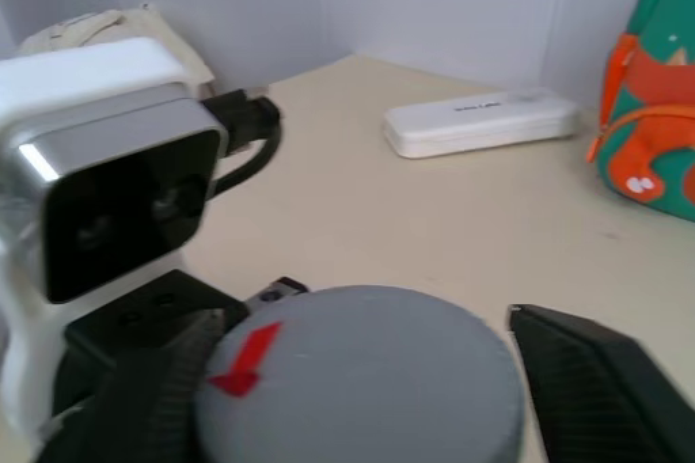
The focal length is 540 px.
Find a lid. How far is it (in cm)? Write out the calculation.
Location: (361, 418)
Endpoints: (200, 423), (521, 423)
Span in pixels = 521 - 200 = 321 px
Actual span ≈ 4.7 cm
Depth = focal length · actual span / span in pixels = 540 · 4.7 / 321 = 7.9 cm
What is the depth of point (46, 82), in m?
0.094
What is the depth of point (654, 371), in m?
0.070
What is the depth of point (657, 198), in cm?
42.2
